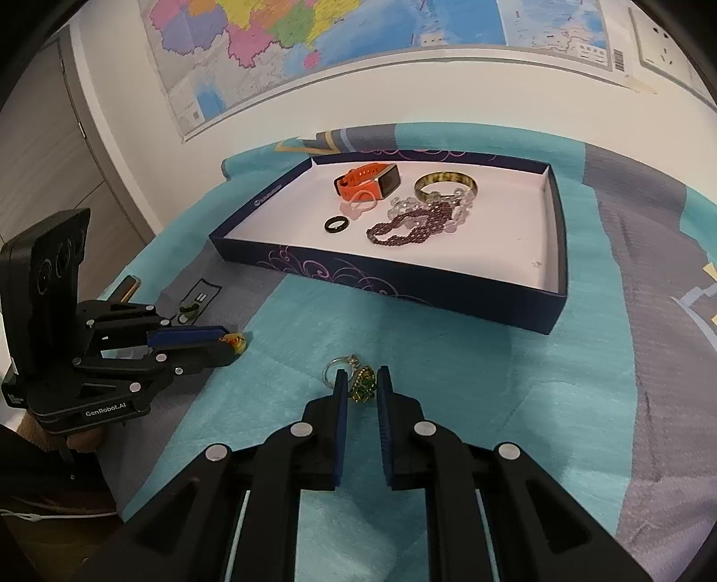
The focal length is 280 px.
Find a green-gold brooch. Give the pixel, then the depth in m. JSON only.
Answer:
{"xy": [364, 384], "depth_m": 0.131}

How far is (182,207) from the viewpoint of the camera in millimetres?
846

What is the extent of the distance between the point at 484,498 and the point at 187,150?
2.945 ft

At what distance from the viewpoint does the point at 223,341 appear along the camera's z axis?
16.1 centimetres

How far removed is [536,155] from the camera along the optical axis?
9.44 inches

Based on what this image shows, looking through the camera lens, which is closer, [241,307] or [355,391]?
[355,391]

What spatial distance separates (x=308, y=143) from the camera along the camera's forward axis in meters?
0.40

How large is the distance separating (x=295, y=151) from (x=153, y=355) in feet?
1.39

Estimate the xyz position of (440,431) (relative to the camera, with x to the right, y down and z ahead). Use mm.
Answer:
(25, 38, 77)

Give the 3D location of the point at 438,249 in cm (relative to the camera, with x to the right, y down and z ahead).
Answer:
(5.6, -4.3, 18.9)

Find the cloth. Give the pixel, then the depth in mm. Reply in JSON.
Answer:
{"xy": [471, 381], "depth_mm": 124}

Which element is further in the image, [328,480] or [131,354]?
[131,354]

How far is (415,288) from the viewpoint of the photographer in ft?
0.50

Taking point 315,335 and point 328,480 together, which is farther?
point 315,335

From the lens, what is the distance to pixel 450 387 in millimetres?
125

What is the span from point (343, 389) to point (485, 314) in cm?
8.8

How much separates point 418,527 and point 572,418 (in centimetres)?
8.6

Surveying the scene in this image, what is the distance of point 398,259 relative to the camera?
192mm

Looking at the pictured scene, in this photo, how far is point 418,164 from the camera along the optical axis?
0.27 metres
